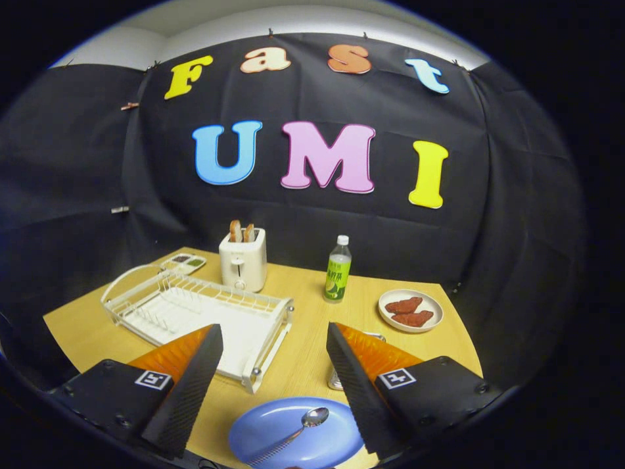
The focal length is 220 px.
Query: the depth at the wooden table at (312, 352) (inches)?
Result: 15.3
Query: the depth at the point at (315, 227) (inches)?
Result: 32.1
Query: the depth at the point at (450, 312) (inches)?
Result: 21.1
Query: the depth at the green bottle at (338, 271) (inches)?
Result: 21.8
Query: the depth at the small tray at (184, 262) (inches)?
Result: 27.5
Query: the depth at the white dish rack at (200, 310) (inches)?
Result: 18.2
